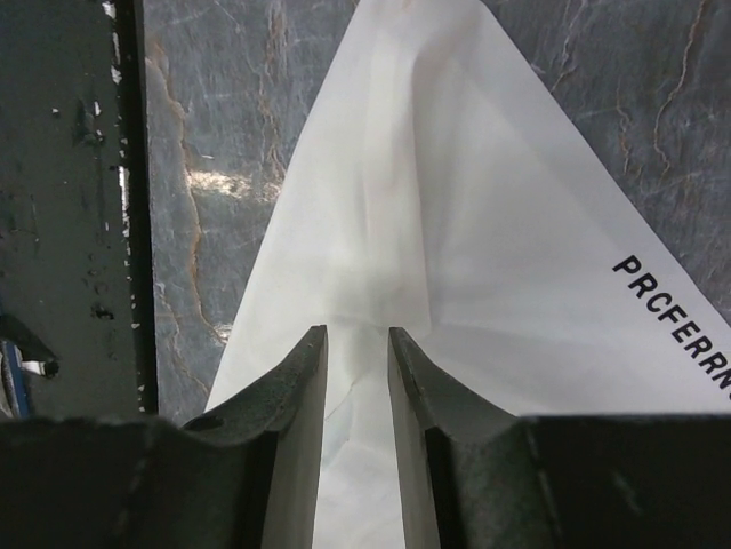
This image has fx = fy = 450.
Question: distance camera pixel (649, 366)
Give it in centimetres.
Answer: I'd say 15.7 centimetres.

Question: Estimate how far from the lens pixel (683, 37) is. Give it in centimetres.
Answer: Close to 11.9 centimetres.

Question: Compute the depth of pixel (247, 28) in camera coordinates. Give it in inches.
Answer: Around 5.3 inches.

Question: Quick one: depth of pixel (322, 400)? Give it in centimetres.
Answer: Depth: 12.7 centimetres.

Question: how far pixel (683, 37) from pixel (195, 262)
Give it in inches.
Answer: Around 6.6 inches, point to point.

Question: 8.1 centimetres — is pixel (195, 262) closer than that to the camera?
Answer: Nope

